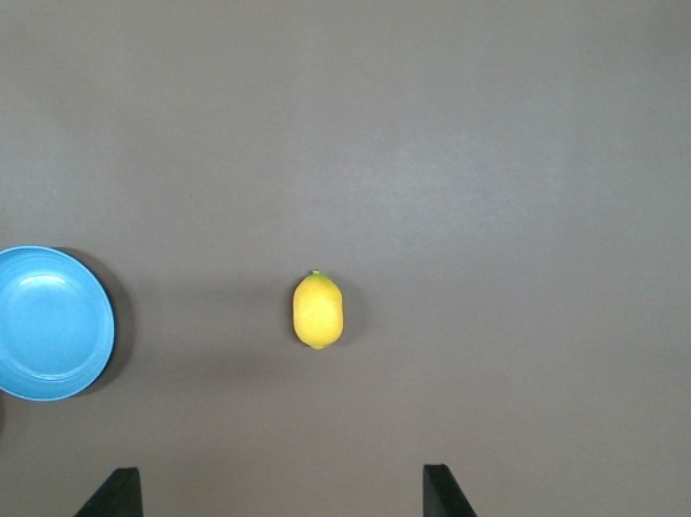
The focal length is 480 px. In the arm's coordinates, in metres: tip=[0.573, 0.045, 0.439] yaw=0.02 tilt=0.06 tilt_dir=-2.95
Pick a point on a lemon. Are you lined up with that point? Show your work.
Lemon: at (316, 297)
Where the gripper would land: (322, 309)
Error right in the image ≈ -0.007 m
Error up in the image ≈ 0.013 m
Image right, in the arm's axes = (cos(yaw), sin(yaw)) = (cos(0.02), sin(0.02)) = (1.000, 0.020)
Image up, in the arm's axes = (-sin(yaw), cos(yaw)) = (-0.020, 1.000)
Move = error right × image right + error up × image up = -0.007 × (1.000, 0.020) + 0.013 × (-0.020, 1.000) = (-0.007, 0.013) m
New position = tip + move = (0.573, 0.045) + (-0.007, 0.013) = (0.566, 0.058) m
Distance to move = √((-0.007)² + 0.013²) = 0.015 m
Lined up (within 0.02 m)? 0.015 < 0.02, so yes
